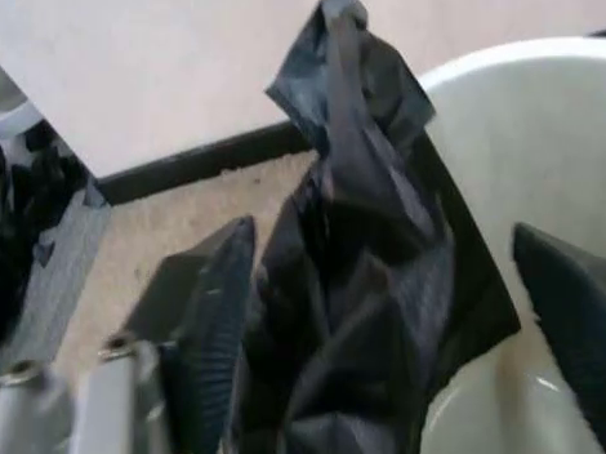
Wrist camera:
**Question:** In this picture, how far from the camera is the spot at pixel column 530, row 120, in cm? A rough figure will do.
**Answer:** Around 24 cm.

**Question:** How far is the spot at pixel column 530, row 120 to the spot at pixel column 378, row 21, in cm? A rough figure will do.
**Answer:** Around 32 cm.

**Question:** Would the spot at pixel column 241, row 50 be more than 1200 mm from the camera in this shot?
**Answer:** Nope.

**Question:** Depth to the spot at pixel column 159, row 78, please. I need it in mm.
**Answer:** Around 648 mm.

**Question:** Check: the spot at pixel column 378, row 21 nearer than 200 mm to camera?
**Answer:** Nope.

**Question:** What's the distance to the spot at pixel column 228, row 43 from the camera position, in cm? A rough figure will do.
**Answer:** Around 59 cm.

